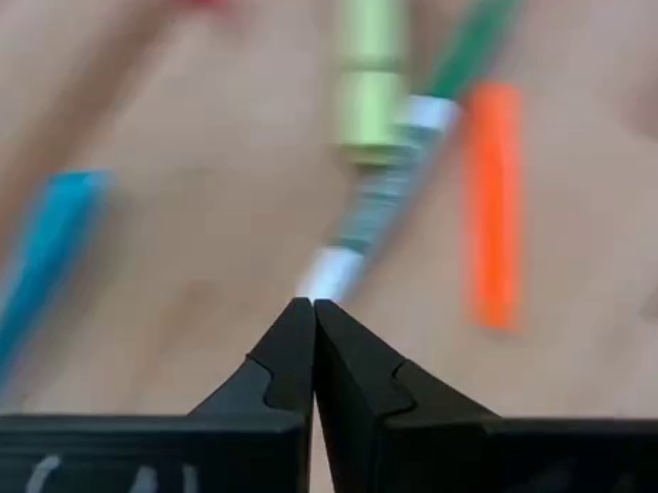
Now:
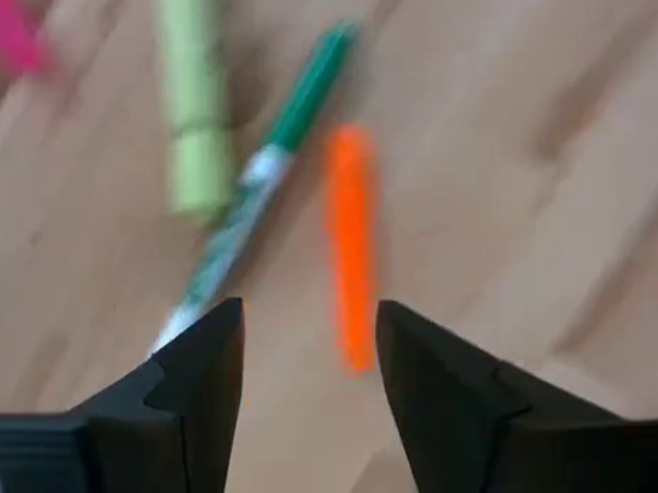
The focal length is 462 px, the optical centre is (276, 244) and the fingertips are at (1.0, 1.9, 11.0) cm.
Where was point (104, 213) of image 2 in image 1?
[265, 146]
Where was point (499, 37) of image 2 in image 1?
[623, 18]
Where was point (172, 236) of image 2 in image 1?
[328, 175]
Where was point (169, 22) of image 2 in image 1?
out of view
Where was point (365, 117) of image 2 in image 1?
[515, 77]
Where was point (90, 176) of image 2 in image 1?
[255, 108]
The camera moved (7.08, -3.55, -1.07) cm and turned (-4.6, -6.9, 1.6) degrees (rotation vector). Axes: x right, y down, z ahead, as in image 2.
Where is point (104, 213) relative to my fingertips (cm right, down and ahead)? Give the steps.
Same point in image 1: (265, 146)
Lens distortion: small
With the camera's turn undone = (265, 146) rotated by (4.6, 6.9, -1.6) degrees = (318, 106)
Parallax in x = 318 − 104 = 214 px
Pixels from centre = 318 − 276 = 42 px
Depth = (focal length × move right − pixels from centre × move ahead) ÷ parallax = (462 × 7.08 − 42 × (-1.07)) ÷ 214 = (3270.96 − (-44.94)) ÷ 214 = 3315.9 ÷ 214 = 15.5 cm
Right of the camera = (x − centre x) × depth ÷ focal length = (104 − 276) × 15.5 ÷ 462 = -5.8 cm
Down from the camera = (y − centre y) × depth ÷ focal length = (213 − 244) × 15.5 ÷ 462 = -1.0 cm
Offset = (right, down, depth) − fingertips = (-5.8, -1.0, 15.5) − (1.0, 1.9, 11.0) = (-6.8, -2.9, 4.5) cm
Between the fingers? no
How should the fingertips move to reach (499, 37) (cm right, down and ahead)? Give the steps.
Same point in image 1: (623, 18)
Lens distortion: small
With the camera's turn undone = (623, 18) rotated by (4.6, 6.9, -1.6) degrees = (732, -71)
Parallax in x = 732 − 499 = 233 px
Pixels from centre = 732 − 276 = 456 px
Depth = (focal length × move right − pixels from centre × move ahead) ÷ parallax = (462 × 7.08 − 456 × (-1.07)) ÷ 233 = (3270.96 − (-487.92)) ÷ 233 = 3758.88 ÷ 233 = 16.1 cm
Right of the camera ≈ 7.9 cm
Down from the camera ≈ -7.3 cm
Offset = (right, down, depth) − fingertips = (7.9, -7.3, 16.1) − (1.0, 1.9, 11.0) = (6.9, -9.2, 5.1) cm
Between the fingers? no
